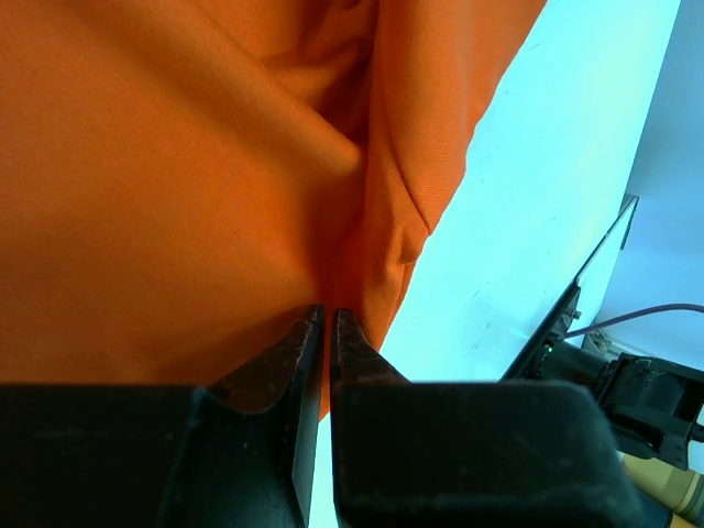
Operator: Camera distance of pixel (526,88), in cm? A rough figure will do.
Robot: 22 centimeters
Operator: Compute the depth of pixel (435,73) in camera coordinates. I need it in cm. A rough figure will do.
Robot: 12 centimeters
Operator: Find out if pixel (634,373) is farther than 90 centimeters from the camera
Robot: no
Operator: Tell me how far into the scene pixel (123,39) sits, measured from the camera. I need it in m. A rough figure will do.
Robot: 0.08 meters
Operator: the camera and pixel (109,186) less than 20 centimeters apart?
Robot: yes
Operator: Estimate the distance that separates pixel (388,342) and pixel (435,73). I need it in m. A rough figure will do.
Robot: 0.13 meters
